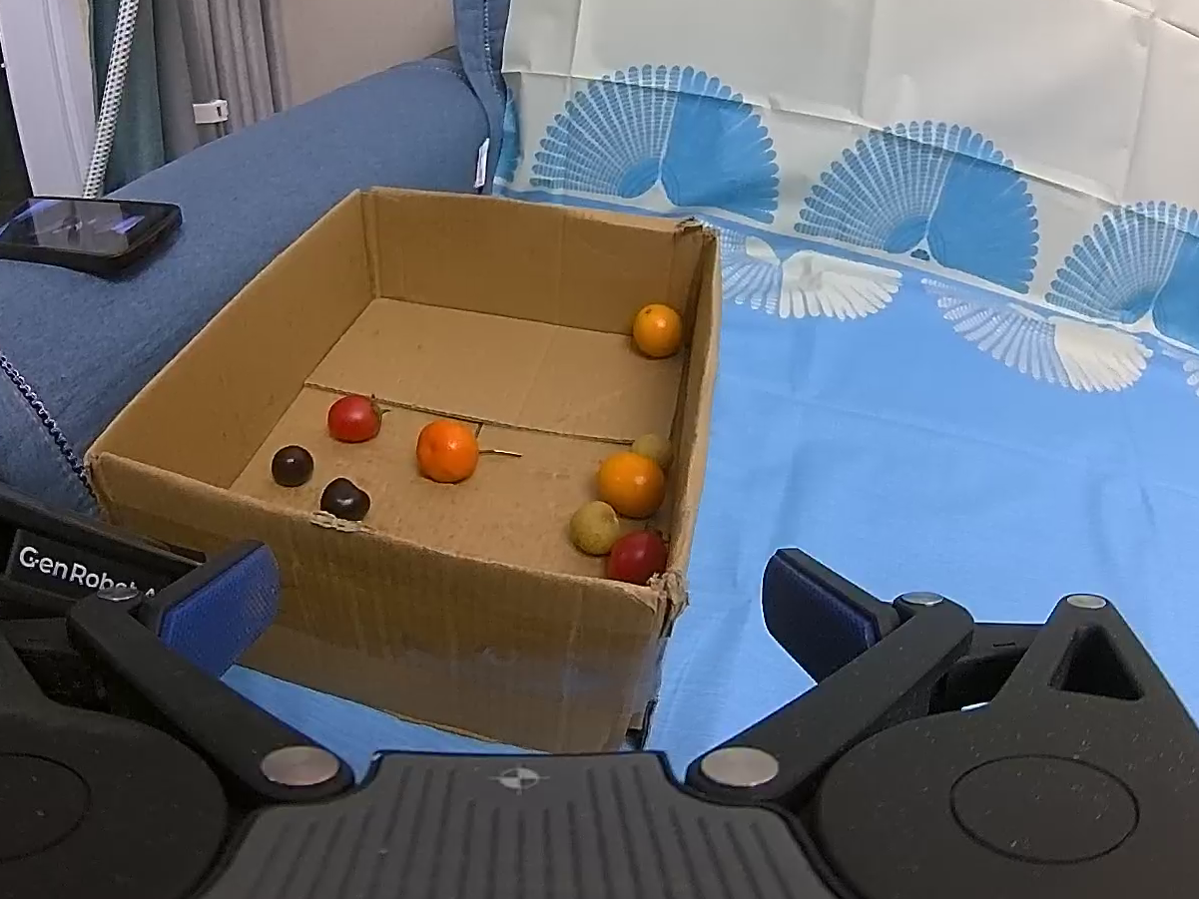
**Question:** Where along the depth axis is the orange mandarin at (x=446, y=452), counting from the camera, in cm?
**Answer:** Estimated at 44cm.

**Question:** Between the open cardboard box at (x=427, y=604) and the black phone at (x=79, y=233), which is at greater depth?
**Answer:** The black phone, I'd say.

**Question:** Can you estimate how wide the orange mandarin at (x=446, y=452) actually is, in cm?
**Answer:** Just about 4cm.

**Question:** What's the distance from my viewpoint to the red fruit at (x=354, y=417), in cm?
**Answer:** Close to 47cm.

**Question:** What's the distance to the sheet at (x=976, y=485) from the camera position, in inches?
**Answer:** 18in or so.

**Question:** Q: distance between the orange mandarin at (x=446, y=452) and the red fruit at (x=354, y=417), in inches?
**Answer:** About 3in, straight-line.

